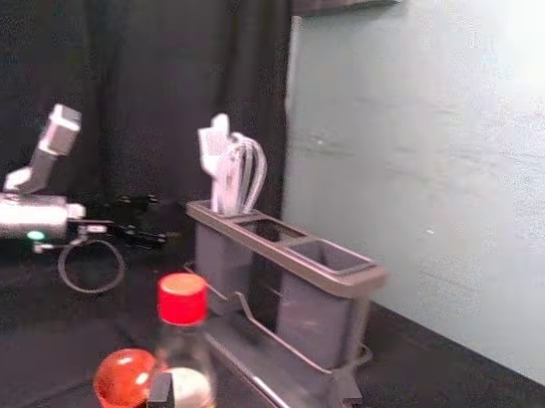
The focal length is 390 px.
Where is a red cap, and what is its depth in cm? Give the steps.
Location: (180, 291)
Opposite edges: (182, 273), (182, 324)
Size in the image = 324 − 273 = 51 px
True size ≈ 3.4 cm
Depth = focal length × true size / size in the image = 390 × 3.4 / 51 = 26.0 cm
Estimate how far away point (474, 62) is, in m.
0.70
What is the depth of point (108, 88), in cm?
88.1
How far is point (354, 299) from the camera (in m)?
0.31
